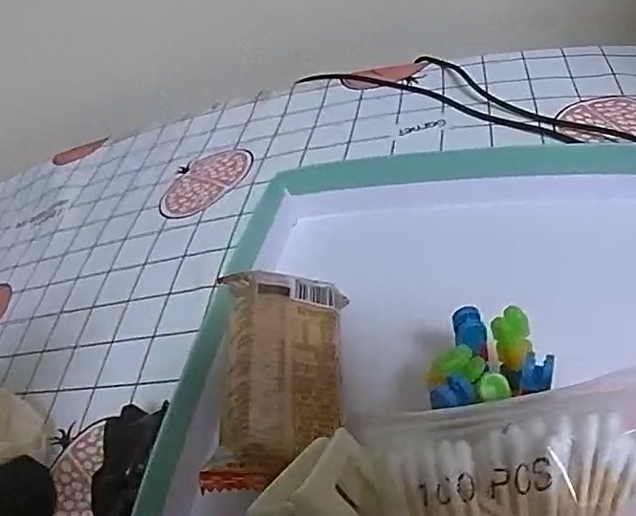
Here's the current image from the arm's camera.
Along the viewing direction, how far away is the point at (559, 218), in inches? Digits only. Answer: 10.1
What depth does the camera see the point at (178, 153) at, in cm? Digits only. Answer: 44.4
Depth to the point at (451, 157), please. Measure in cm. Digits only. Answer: 27.3
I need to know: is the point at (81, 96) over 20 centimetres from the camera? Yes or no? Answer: Yes
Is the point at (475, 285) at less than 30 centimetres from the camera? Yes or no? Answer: Yes
